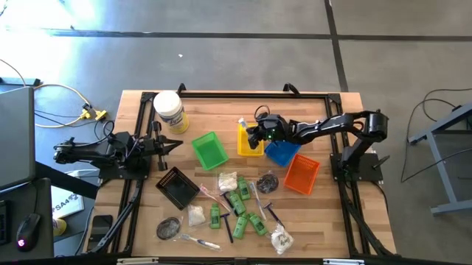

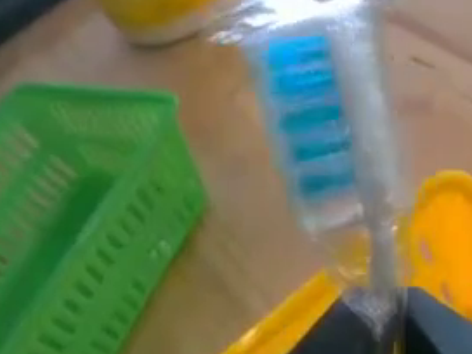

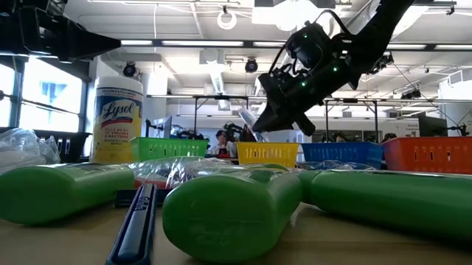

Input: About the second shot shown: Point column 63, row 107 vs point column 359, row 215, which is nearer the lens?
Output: Point column 359, row 215
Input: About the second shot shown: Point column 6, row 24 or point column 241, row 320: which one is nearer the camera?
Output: Point column 241, row 320
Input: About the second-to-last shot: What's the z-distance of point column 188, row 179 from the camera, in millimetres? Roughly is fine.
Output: 254 millimeters
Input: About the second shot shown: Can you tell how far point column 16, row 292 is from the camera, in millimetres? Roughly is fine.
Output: 294 millimeters
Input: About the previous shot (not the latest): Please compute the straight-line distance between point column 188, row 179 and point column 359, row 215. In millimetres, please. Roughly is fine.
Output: 167 millimeters
